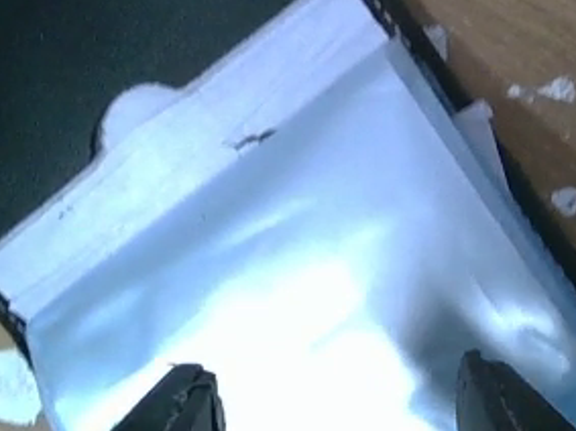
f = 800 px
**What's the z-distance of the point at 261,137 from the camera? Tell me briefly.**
Looks like 5.4 in.

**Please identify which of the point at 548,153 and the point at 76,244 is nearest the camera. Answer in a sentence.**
The point at 548,153 sits closer.

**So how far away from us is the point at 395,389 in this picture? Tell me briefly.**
Estimated at 4.9 in.

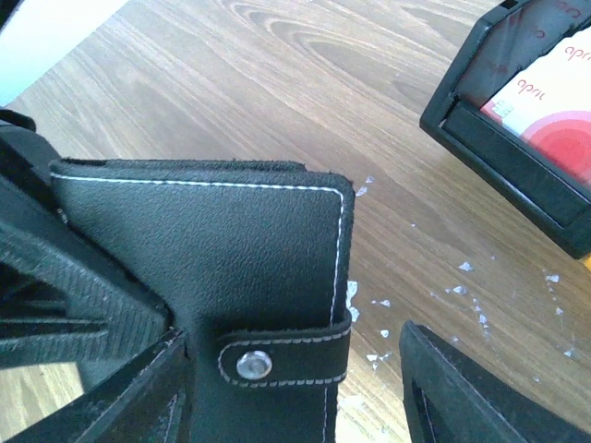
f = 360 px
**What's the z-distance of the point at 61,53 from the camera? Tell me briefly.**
Looks like 18.3 in.

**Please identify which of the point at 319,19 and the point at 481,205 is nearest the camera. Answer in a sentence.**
The point at 481,205 sits closer.

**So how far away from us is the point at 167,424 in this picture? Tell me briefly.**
Estimated at 3.2 in.

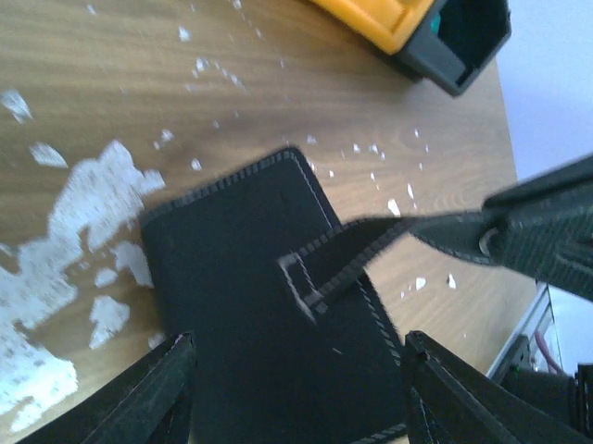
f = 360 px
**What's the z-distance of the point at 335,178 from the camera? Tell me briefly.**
Looks like 9.6 in.

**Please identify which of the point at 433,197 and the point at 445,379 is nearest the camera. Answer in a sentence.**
The point at 445,379 sits closer.

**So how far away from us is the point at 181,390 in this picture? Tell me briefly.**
Estimated at 3.2 in.

